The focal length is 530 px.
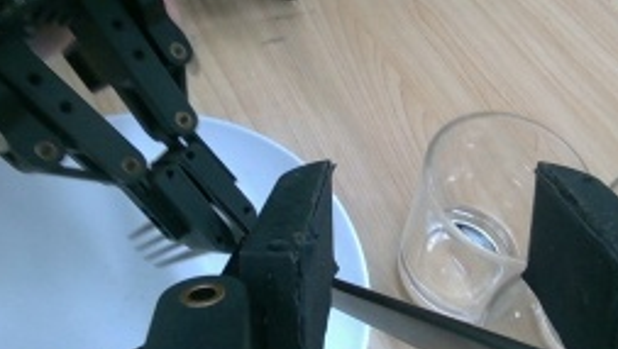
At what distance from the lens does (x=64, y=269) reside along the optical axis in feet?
0.863

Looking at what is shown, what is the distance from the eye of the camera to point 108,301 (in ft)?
0.844

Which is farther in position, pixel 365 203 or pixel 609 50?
pixel 609 50

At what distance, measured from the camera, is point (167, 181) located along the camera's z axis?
0.569 feet

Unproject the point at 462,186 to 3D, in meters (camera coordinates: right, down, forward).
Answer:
(0.082, 0.007, 0.274)

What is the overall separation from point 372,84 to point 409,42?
0.168ft

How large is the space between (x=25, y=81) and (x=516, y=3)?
366 mm

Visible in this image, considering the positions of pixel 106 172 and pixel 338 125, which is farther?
pixel 338 125

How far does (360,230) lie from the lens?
28.6 centimetres

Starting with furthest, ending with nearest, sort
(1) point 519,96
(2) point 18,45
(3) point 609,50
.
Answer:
(3) point 609,50 → (1) point 519,96 → (2) point 18,45

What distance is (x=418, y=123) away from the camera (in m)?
0.330

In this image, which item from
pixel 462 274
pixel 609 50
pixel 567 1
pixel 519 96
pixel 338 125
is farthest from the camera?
pixel 567 1

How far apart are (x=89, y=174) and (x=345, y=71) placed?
214 millimetres

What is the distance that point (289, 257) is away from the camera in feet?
0.234

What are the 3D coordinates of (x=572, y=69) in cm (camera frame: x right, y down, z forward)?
(19.4, -7.8, 36.6)

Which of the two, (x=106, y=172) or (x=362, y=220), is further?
(x=362, y=220)

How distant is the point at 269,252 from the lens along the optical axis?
0.072 m

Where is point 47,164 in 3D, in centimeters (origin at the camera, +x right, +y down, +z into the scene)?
(-7.0, -0.3, 15.7)

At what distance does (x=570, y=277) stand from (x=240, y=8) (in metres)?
0.338

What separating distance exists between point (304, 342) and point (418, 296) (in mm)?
196

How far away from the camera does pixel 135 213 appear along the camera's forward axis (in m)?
0.283

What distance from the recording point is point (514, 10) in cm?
39.8

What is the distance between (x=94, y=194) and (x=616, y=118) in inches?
12.89
